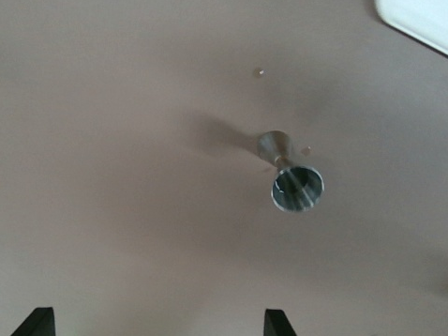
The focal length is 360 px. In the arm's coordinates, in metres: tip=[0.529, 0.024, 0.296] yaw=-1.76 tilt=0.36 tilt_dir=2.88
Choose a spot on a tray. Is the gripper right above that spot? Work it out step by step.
Tray: at (432, 7)
Going straight down, the gripper lands at: (179, 137)
Error right in the image ≈ 0.259 m
Error up in the image ≈ 0.137 m
Image right, in the arm's axes = (cos(yaw), sin(yaw)) = (cos(-1.76), sin(-1.76)) = (-0.188, -0.982)
Image up, in the arm's axes = (-sin(yaw), cos(yaw)) = (0.982, -0.188)
Move = error right * image right + error up * image up = 0.259 * (-0.188, -0.982) + 0.137 * (0.982, -0.188) = (0.086, -0.280) m
New position = tip + move = (0.529, 0.024) + (0.086, -0.280) = (0.615, -0.256) m
Distance to move = sqrt(0.086^2 + (-0.280)^2) = 0.293 m
Lined up (within 0.02 m)? 0.293 >= 0.02, so no
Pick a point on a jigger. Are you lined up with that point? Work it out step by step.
Jigger: at (290, 174)
Going straight down, the gripper lands at: (179, 137)
Error right in the image ≈ 0.109 m
Error up in the image ≈ -0.005 m
Image right, in the arm's axes = (cos(yaw), sin(yaw)) = (cos(-1.76), sin(-1.76)) = (-0.188, -0.982)
Image up, in the arm's axes = (-sin(yaw), cos(yaw)) = (0.982, -0.188)
Move = error right * image right + error up * image up = 0.109 * (-0.188, -0.982) + (-0.005) * (0.982, -0.188) = (-0.025, -0.106) m
New position = tip + move = (0.529, 0.024) + (-0.025, -0.106) = (0.504, -0.082) m
Distance to move = sqrt((-0.025)^2 + (-0.106)^2) = 0.109 m
Lined up (within 0.02 m)? 0.109 >= 0.02, so no
